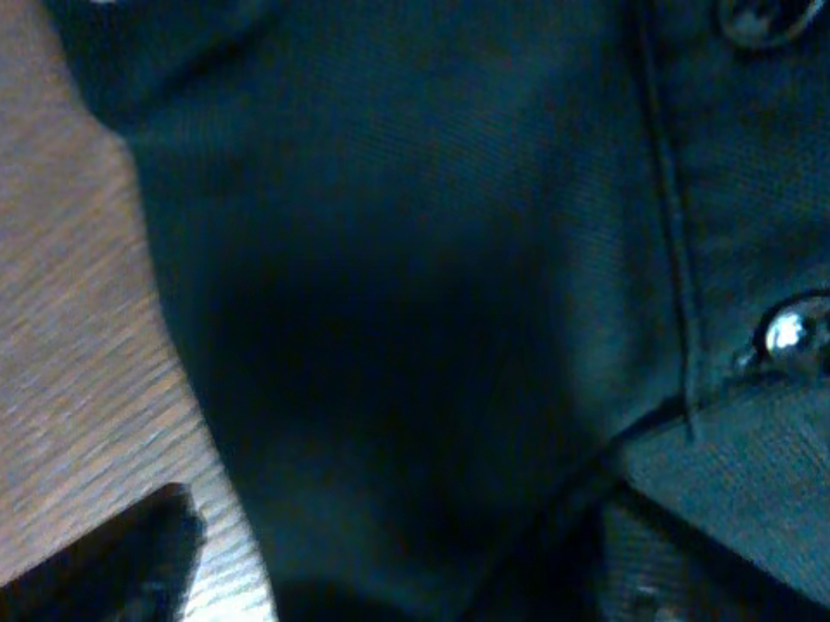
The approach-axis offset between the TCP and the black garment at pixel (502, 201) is 1.1 cm.
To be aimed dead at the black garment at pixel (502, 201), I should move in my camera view up.
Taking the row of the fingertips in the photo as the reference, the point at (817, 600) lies below it.
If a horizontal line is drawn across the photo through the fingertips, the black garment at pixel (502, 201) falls above it.
